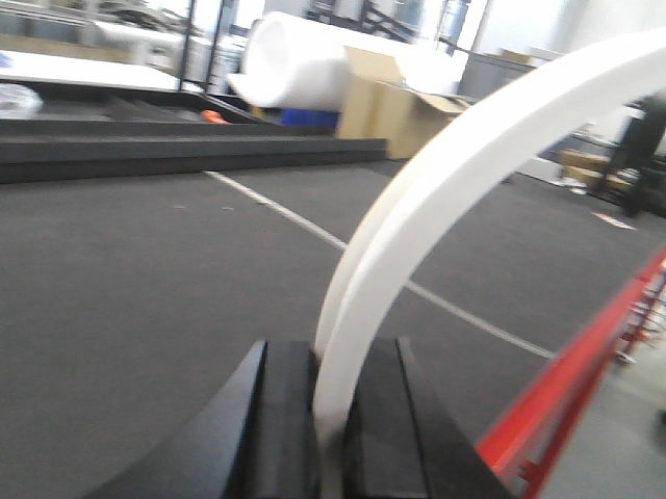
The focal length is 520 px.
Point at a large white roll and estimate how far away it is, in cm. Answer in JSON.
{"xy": [302, 68], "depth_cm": 199.0}
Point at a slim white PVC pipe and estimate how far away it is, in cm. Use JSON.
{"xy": [468, 156], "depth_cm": 8.7}
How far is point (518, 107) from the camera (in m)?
0.088
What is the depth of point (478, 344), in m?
0.774
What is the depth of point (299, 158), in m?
1.524
